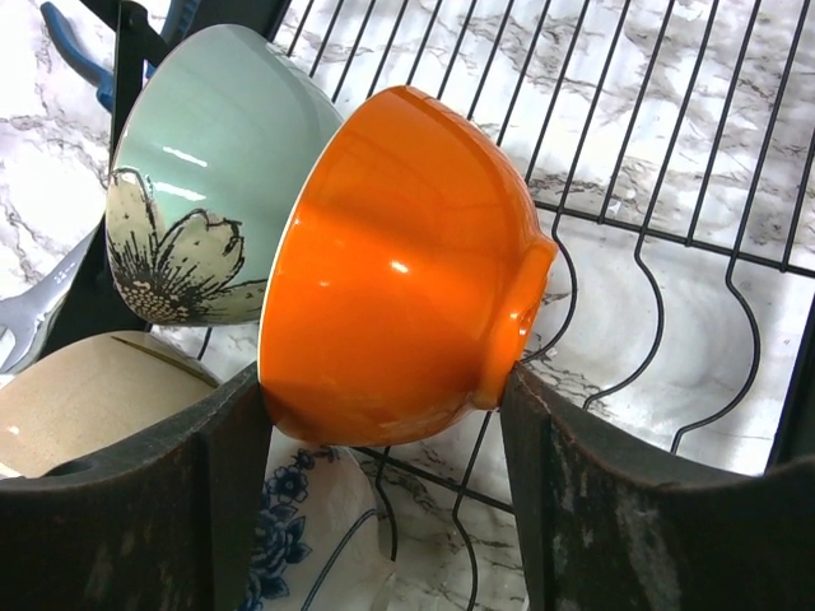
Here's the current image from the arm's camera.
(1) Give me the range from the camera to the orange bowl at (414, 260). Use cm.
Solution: 11.2cm
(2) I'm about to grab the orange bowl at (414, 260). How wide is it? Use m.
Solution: 0.063m
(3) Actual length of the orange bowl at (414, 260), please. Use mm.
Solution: 92mm
